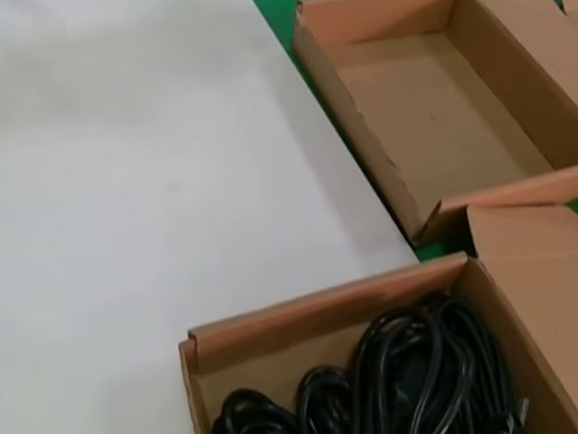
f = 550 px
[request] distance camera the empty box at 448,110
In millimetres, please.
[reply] Close to 511mm.
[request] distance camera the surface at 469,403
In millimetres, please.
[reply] Close to 302mm.
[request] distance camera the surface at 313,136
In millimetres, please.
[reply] Close to 460mm.
